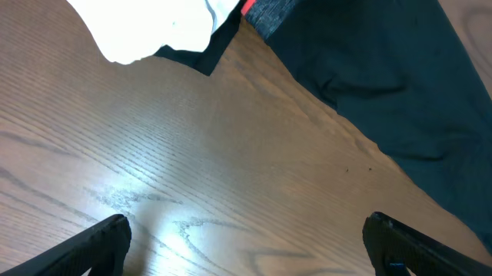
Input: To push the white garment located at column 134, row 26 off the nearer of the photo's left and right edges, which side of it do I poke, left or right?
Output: Right
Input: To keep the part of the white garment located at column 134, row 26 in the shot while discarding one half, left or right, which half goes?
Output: Right
